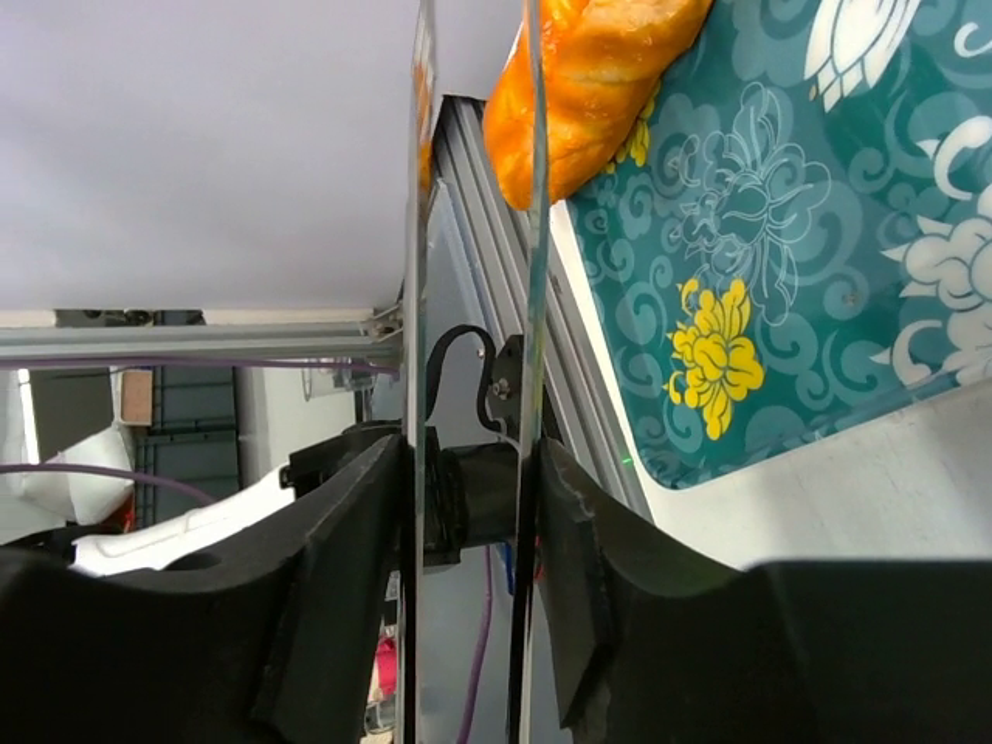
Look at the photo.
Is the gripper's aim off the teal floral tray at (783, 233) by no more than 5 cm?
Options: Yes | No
No

